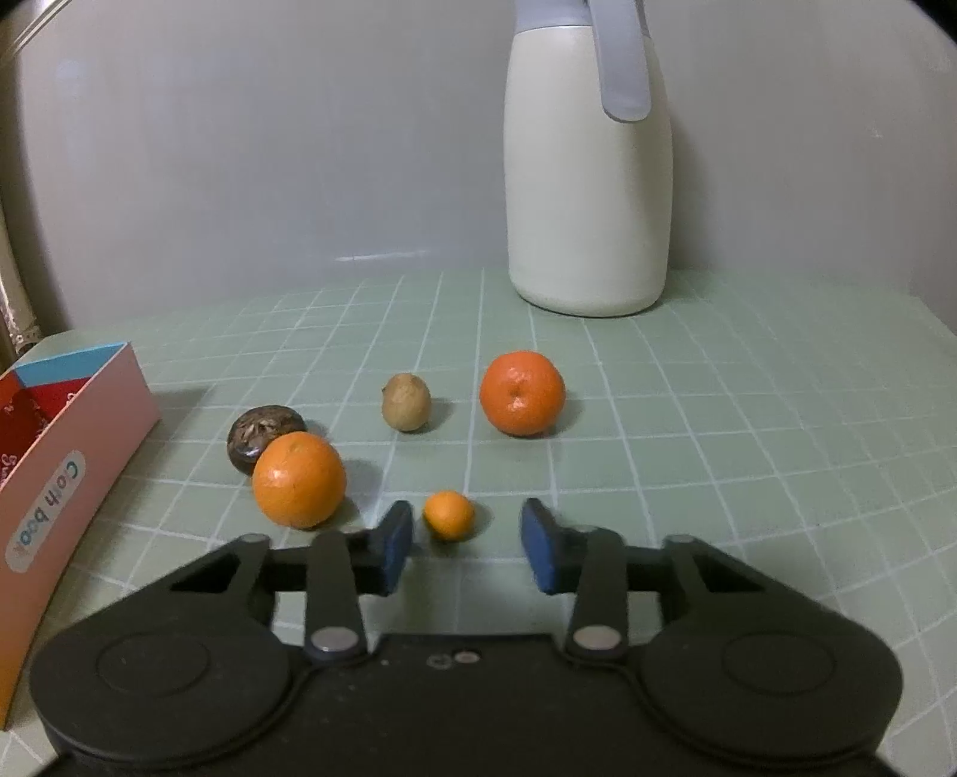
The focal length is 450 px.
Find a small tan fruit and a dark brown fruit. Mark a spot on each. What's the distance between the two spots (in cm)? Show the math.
Small tan fruit: pixel (407, 403), depth: about 19.8 cm
Dark brown fruit: pixel (257, 427), depth: about 18.2 cm
Offset in the image plane: about 6.7 cm
Depth offset = 19.8 - 18.2 = 1.6 cm
Distance = sqrt(offset in the image plane^2 + depth offset^2) = sqrt(6.7^2 + 1.6^2) = 6.9 cm
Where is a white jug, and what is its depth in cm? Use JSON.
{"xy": [586, 103], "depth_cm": 21.2}
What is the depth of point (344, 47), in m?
0.29
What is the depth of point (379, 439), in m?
0.21
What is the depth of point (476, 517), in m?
0.17
